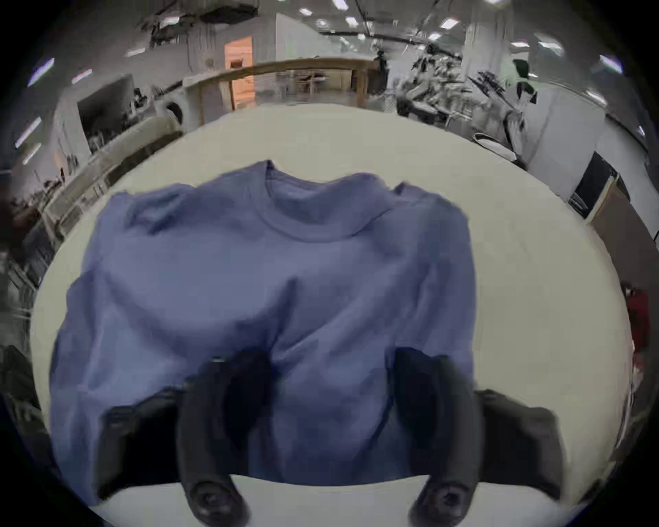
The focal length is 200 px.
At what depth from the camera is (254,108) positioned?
0.527 m

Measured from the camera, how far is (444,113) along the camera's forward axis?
2.167 m

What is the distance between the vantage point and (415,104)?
2350mm

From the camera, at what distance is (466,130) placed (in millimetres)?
2002

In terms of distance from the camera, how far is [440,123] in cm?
231.2

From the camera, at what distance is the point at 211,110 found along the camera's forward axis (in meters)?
1.355
